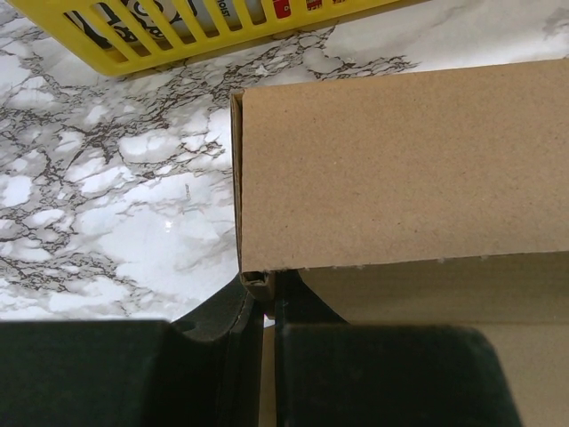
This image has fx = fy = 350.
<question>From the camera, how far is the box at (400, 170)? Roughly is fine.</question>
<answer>About 9 centimeters</answer>
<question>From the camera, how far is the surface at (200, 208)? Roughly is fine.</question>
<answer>About 20 centimeters</answer>
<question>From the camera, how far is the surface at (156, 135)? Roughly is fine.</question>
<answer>About 21 centimeters</answer>
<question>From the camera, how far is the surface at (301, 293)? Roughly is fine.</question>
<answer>About 10 centimeters</answer>
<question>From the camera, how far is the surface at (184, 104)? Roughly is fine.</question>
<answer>About 22 centimeters</answer>
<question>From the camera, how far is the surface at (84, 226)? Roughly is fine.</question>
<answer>About 20 centimeters</answer>
